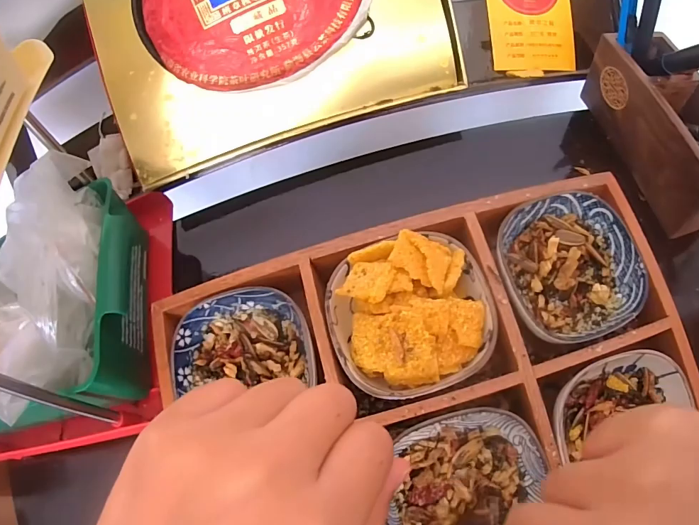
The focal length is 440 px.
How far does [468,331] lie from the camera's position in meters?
0.233

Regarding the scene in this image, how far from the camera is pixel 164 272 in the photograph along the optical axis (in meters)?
0.337

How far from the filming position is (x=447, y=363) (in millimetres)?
235

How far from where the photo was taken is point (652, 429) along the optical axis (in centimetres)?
8.6

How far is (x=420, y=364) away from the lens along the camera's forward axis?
0.222 m

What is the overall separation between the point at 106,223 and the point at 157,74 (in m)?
0.129

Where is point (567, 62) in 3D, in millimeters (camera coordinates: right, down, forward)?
(199, -199, 352)

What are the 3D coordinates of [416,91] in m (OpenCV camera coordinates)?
(0.050, -0.139, 0.334)

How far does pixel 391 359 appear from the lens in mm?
223

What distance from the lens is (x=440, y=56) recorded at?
0.318 m

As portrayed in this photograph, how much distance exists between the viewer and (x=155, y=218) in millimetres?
368

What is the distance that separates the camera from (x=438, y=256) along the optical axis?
0.811ft

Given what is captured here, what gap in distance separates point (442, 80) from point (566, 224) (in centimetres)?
15.5

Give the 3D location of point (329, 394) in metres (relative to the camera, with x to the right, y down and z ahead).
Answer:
(-0.006, 0.038, 0.124)
